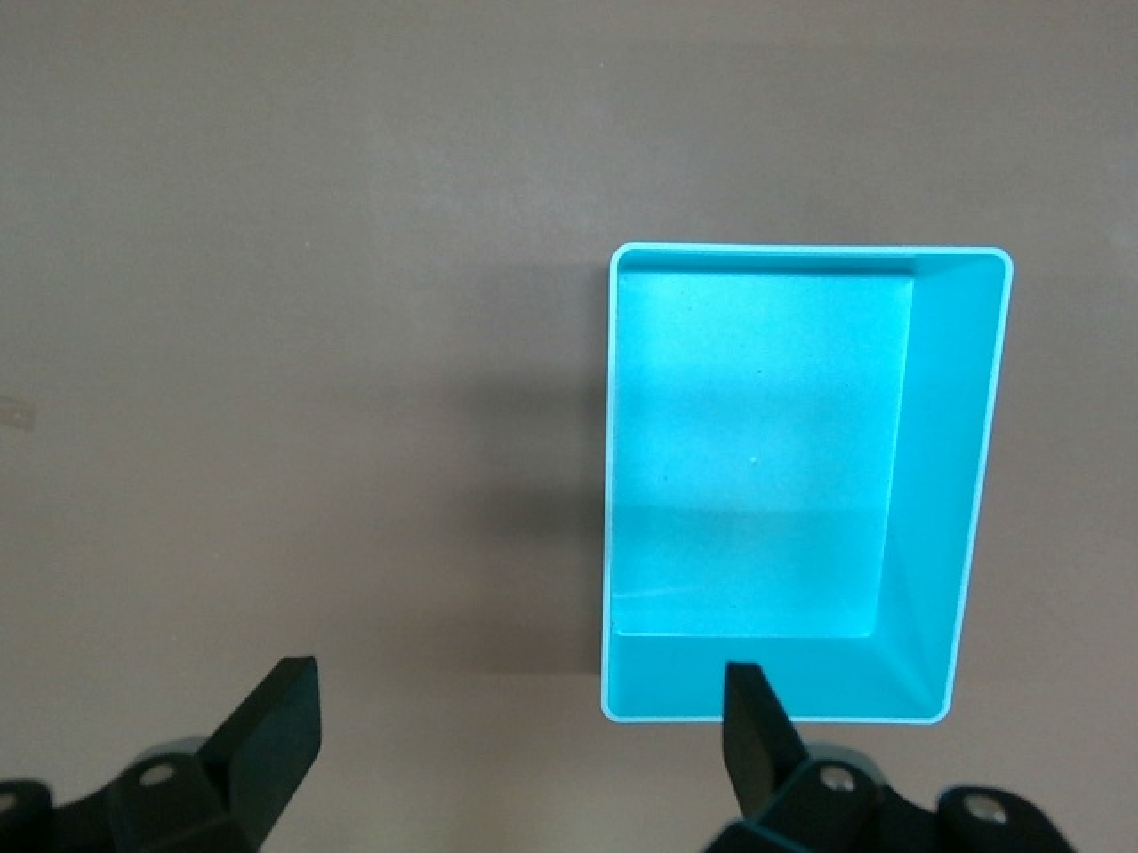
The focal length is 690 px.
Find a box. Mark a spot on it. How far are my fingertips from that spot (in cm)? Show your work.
Where the fingertips would meet: pixel (528, 679), depth ≈ 16.4 cm
Box: pixel (943, 500), depth ≈ 46.3 cm
Ahead = object depth − fingertip depth = 46.3 − 16.4 = 29.9 cm
Right of the fingertips ≈ 26.1 cm
Down from the fingertips ≈ -1.2 cm
Total distance = √(ahead² + right² + down²) = √(29.9² + 26.1² + (-1.2)²) = 39.7 cm
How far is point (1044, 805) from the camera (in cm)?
59.6
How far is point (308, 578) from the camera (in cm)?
55.3
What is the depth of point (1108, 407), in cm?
52.0
